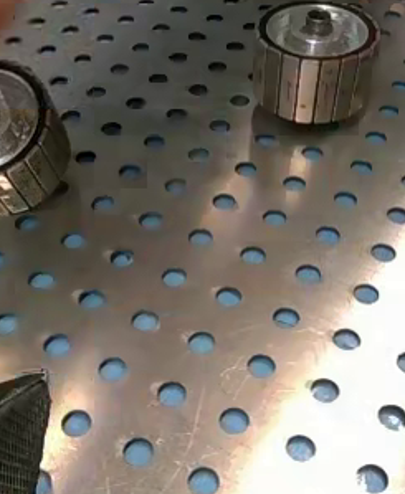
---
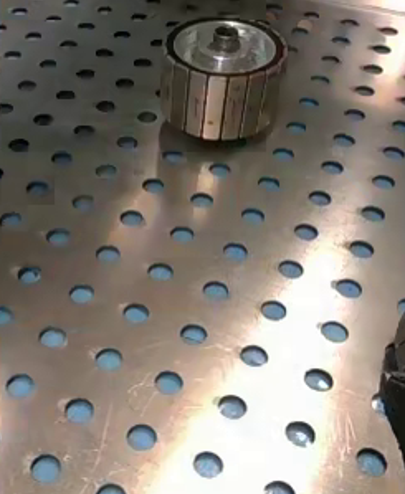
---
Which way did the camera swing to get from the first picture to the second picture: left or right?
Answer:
Right
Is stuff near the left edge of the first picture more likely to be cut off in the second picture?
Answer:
Yes
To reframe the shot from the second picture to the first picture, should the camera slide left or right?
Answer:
Left
